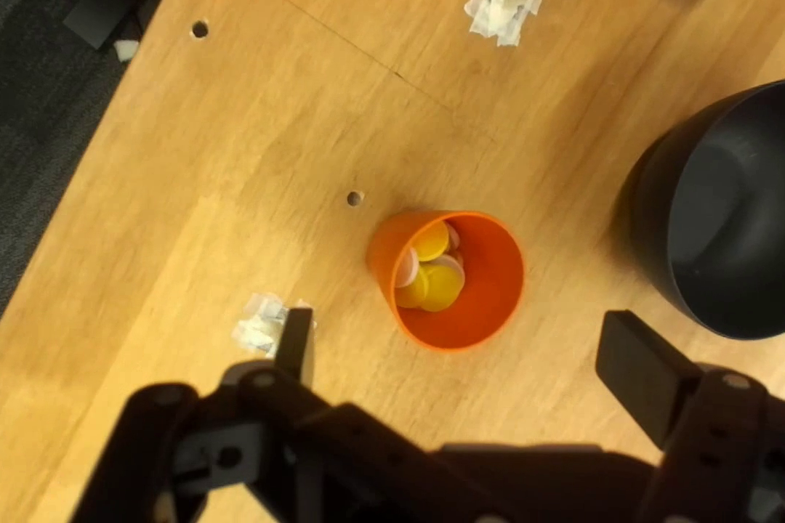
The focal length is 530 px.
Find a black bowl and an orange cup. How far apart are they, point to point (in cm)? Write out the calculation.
Black bowl: at (725, 197), depth ≈ 40.6 cm
Orange cup: at (450, 329), depth ≈ 30.8 cm
Offset in the image plane ≈ 24.3 cm
Depth offset = 40.6 - 30.8 = 9.8 cm
Distance = √(offset in the image plane² + depth offset²) = √(24.3² + 9.8²) = 26.2 cm
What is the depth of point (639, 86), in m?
0.374
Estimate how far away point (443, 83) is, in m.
0.342
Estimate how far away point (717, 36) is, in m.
0.379
